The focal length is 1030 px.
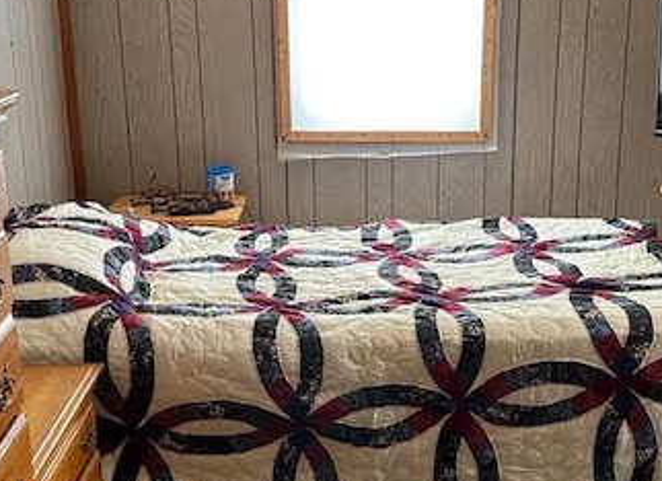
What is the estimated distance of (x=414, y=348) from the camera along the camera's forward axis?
7.71ft

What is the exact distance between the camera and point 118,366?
2.29m

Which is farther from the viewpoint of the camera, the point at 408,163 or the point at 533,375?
the point at 408,163

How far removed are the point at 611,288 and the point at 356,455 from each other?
30.8 inches

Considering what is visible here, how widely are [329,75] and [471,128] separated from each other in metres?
0.58

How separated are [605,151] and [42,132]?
210cm

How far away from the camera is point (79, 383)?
2.16 m

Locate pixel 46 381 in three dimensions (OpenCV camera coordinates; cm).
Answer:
(-60, 30, 217)

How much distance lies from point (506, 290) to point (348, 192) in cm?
153

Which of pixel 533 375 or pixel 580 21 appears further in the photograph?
pixel 580 21

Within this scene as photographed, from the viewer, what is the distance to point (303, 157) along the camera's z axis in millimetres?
4014

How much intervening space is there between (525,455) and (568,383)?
0.20m

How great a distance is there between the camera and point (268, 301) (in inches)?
100

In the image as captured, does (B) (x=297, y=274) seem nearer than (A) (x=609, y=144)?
Yes

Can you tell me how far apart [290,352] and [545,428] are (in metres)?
0.62

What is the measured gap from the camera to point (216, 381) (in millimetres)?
2307

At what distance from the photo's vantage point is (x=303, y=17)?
3.91 metres

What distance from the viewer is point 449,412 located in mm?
2362

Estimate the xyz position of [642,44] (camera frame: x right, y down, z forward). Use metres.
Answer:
(1.17, -0.74, 3.89)

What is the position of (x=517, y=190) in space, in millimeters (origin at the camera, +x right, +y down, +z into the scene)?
(731, -197, 4047)

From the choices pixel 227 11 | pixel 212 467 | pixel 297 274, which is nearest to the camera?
pixel 212 467

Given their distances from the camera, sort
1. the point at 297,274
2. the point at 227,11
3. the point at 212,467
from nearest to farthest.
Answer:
the point at 212,467 → the point at 297,274 → the point at 227,11

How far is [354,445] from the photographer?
7.70ft
